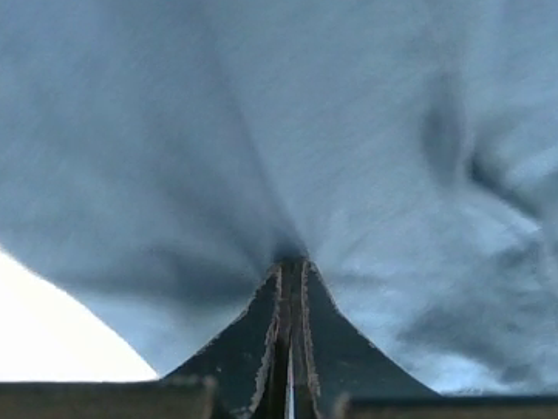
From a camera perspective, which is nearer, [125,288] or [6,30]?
[6,30]

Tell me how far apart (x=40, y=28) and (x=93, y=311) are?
0.075m

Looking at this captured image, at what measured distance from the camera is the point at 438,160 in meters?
0.132

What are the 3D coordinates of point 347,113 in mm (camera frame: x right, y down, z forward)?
(14, -20, 124)

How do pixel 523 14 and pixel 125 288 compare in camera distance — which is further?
pixel 125 288

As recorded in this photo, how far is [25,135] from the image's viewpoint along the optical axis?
12.2cm

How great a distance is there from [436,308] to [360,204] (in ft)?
0.137

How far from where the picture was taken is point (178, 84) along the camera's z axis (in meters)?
0.118

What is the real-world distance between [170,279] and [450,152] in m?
0.072

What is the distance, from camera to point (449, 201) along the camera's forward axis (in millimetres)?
139

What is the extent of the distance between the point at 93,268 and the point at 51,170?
0.028m

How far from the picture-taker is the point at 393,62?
118mm

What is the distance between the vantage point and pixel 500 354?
17.2 cm

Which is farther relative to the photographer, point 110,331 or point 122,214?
point 110,331

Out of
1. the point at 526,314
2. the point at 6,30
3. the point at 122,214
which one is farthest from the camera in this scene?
the point at 526,314

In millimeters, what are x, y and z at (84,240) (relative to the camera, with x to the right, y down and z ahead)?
(-44, 7, 140)

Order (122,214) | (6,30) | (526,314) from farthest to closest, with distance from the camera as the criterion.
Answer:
(526,314), (122,214), (6,30)

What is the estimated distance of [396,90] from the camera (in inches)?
4.79

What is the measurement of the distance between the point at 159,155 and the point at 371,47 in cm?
4.8

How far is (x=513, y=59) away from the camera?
119 millimetres

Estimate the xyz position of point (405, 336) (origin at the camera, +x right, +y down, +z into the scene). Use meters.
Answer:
(0.035, 0.034, 0.164)

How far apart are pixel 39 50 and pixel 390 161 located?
0.074 metres

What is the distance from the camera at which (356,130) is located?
12.7 cm
